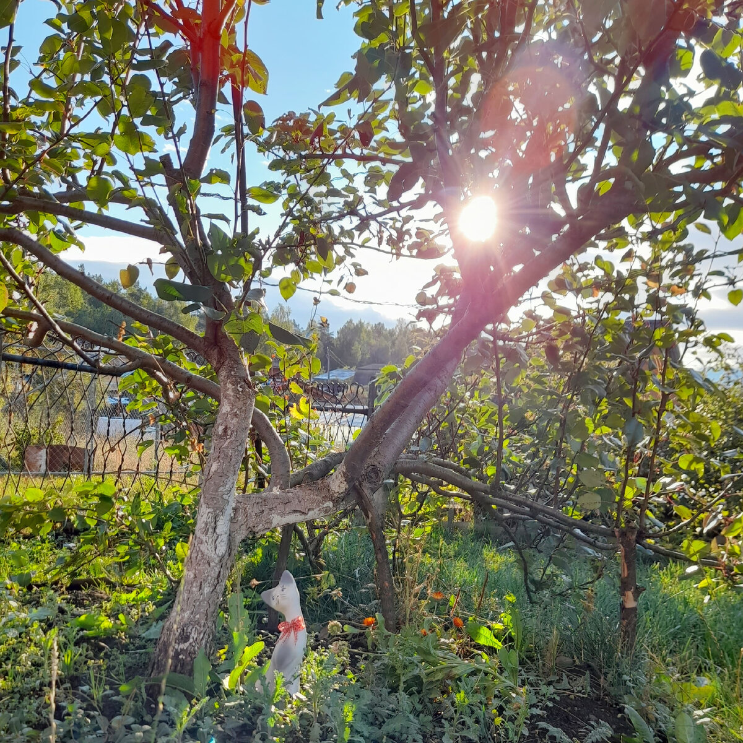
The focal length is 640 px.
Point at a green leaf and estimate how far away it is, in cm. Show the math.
Position in the image: (181, 291)
Endpoints: (155, 286), (212, 296)
Apparent span = √((212 - 155)² + (296 - 286)²) = 58 px
Physical span ≈ 8.8 cm
Depth = focal length · physical span / apparent span = 640 · 8.8 / 58 = 97.1 cm
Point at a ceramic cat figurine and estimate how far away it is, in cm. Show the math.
Position in the image: (288, 634)
Endpoints: (286, 569), (291, 695)
Apparent span = √((291 - 286)² + (695 - 569)²) = 126 px
Physical span ≈ 26.7 cm
Depth = focal length · physical span / apparent span = 640 · 26.7 / 126 = 135.6 cm
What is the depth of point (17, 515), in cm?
122.7
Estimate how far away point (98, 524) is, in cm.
138.0
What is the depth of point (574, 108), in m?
0.918
